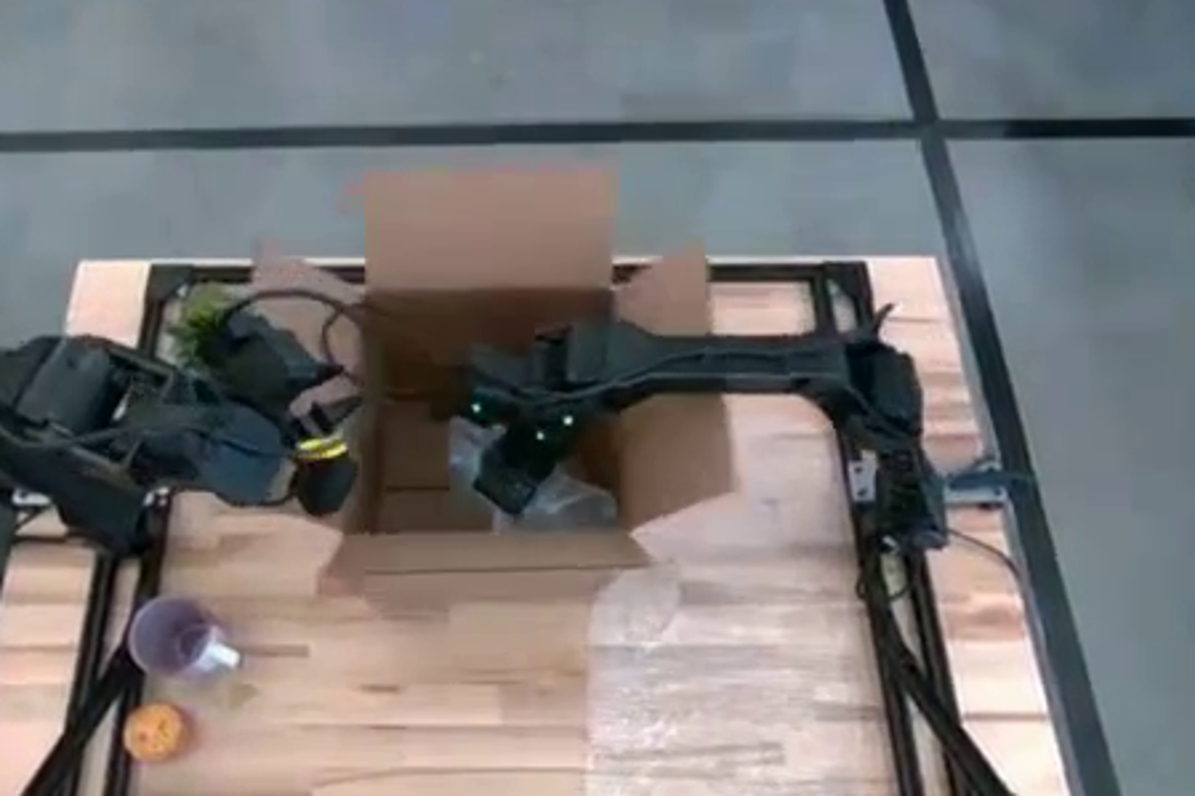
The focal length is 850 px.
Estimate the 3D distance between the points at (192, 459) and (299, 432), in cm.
14.1
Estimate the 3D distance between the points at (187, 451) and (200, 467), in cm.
1.4
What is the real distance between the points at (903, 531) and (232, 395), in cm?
70.7
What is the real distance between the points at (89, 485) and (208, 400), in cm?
34.8
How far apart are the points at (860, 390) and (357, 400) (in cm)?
42.5
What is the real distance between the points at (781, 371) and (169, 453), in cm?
45.8
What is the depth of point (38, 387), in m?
0.532
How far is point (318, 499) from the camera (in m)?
0.639
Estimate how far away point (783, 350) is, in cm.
68.0
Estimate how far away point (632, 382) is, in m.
0.688
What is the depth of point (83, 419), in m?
0.534
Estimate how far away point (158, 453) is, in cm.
54.5
